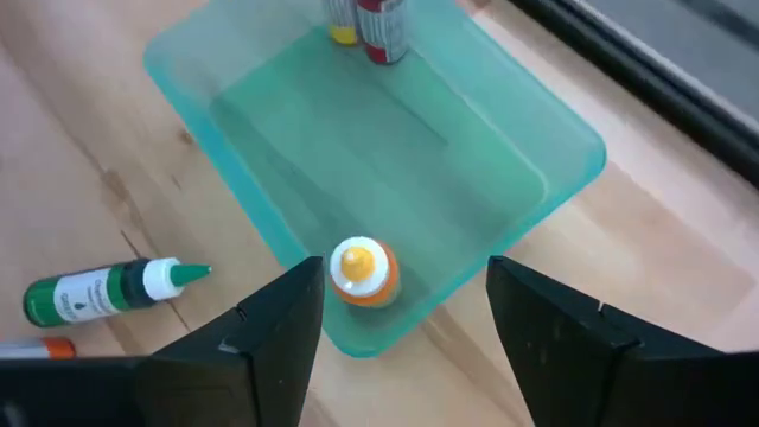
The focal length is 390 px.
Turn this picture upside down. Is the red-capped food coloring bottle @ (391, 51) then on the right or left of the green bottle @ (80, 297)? Left
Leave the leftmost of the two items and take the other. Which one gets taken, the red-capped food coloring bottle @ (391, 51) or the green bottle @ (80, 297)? The red-capped food coloring bottle
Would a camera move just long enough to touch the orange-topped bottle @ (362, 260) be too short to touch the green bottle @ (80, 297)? Yes
